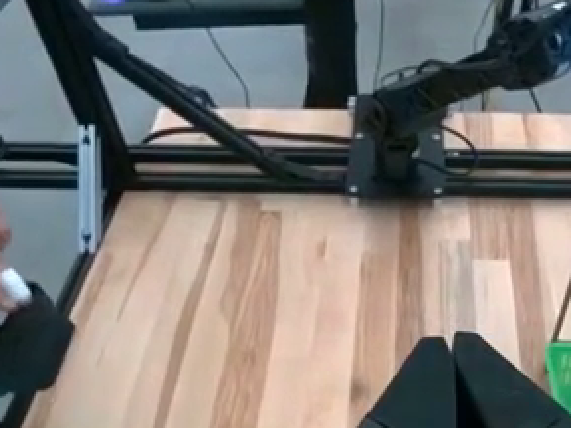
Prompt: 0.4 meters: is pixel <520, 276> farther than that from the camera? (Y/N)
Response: Y

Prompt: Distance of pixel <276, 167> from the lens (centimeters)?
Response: 84 centimeters

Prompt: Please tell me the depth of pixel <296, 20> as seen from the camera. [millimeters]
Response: 1145 millimeters

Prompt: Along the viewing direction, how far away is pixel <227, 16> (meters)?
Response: 1.13 meters

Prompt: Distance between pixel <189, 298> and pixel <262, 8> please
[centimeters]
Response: 57 centimeters

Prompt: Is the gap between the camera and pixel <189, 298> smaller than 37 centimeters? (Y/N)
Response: N

